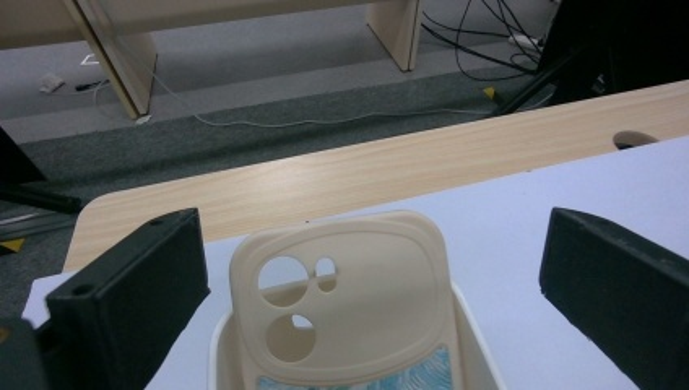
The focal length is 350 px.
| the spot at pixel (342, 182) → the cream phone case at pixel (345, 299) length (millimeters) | 220 |
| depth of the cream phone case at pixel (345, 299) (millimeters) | 131 |
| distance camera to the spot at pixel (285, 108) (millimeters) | 1512 |
